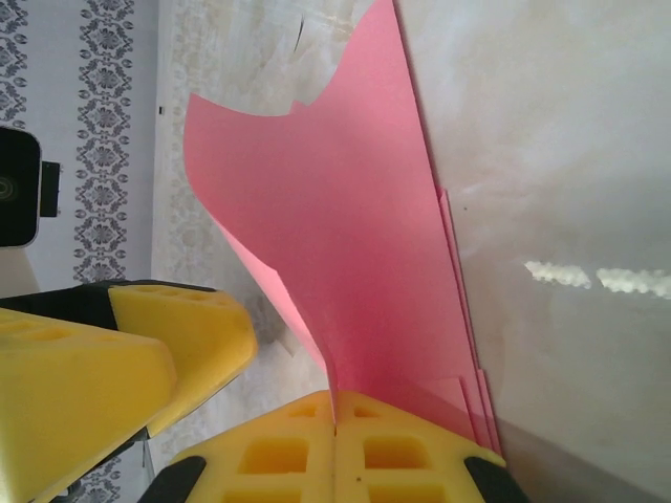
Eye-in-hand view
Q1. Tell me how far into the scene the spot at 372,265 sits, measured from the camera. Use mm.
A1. 106

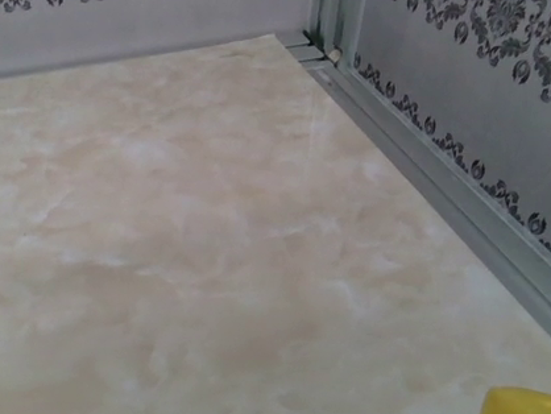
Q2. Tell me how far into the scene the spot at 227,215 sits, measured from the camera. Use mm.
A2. 288

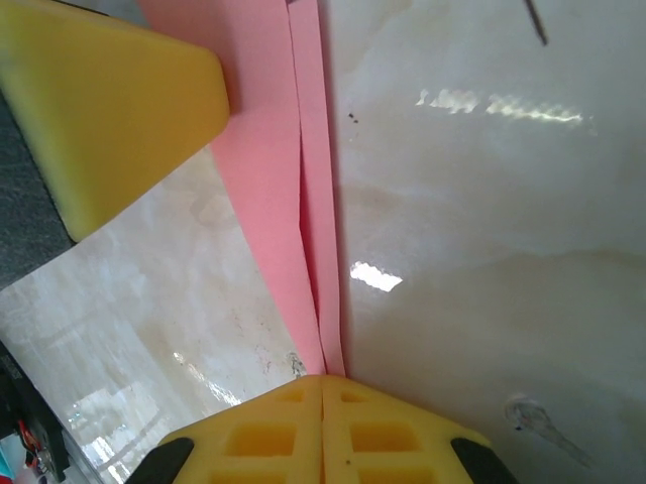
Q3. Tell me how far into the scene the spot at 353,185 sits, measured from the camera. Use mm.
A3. 73

